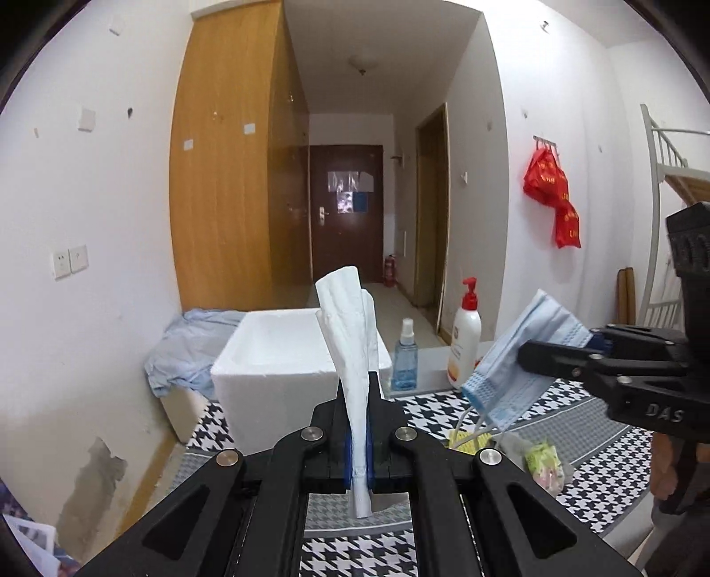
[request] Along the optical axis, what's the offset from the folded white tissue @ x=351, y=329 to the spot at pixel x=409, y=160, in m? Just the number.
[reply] 2.69
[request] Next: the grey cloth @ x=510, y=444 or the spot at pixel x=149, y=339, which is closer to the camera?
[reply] grey cloth @ x=510, y=444
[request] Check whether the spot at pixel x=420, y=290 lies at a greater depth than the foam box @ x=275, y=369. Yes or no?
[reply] Yes.
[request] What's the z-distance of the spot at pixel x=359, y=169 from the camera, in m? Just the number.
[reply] 3.49
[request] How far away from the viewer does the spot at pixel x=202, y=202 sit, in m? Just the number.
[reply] 1.20
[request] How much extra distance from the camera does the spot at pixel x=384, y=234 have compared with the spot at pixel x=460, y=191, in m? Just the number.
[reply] 2.06
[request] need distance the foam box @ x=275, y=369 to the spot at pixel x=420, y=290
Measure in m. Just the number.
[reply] 2.88
